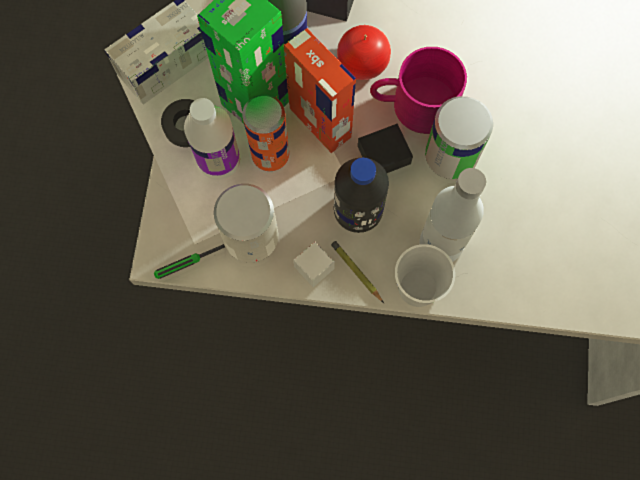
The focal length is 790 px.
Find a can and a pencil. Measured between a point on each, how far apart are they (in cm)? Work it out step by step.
Can: at (266, 132), depth ~ 97.1 cm
Pencil: at (356, 270), depth ~ 104.6 cm
Difference in the image plane ~ 20.7 cm
Depth difference = 104.6 - 97.1 = 7.5 cm
Distance = sqrt(difference in the image plane**2 + depth difference**2) = sqrt(20.7**2 + 7.5**2) = 22.0 cm
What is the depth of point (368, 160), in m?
0.944
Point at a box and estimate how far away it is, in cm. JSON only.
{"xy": [319, 90], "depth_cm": 96.3}
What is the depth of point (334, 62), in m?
0.952
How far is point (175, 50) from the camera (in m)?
1.073
